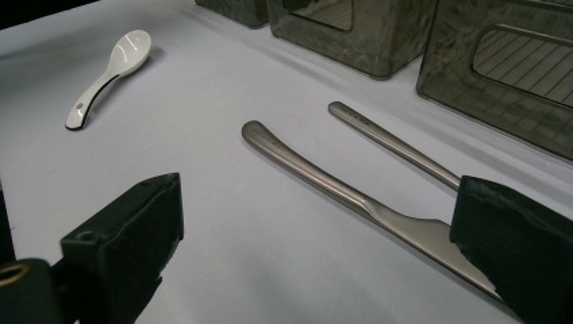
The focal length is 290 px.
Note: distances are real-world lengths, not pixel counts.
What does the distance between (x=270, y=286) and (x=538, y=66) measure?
0.254 m

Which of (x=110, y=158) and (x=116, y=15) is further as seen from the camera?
(x=116, y=15)

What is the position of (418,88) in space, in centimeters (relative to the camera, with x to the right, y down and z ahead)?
(9.8, -5.5, 21.8)

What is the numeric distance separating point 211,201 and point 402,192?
0.365ft

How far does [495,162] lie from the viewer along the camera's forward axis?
171 millimetres

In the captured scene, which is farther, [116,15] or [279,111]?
[116,15]

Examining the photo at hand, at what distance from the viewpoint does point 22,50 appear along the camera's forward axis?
37.1 cm

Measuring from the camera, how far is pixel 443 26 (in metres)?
0.180

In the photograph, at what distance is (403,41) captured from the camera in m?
0.225

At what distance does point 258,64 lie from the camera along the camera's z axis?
280 millimetres

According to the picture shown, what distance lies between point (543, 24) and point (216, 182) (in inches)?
7.63

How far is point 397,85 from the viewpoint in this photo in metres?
0.231

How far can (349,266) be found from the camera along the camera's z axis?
5.54 inches

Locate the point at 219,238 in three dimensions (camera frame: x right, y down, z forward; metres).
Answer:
(-0.036, 0.042, 0.160)

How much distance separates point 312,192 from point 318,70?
13.1cm

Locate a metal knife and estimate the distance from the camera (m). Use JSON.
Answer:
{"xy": [352, 196], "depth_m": 0.165}

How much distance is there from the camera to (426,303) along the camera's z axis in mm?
126

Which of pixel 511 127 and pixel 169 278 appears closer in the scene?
pixel 169 278
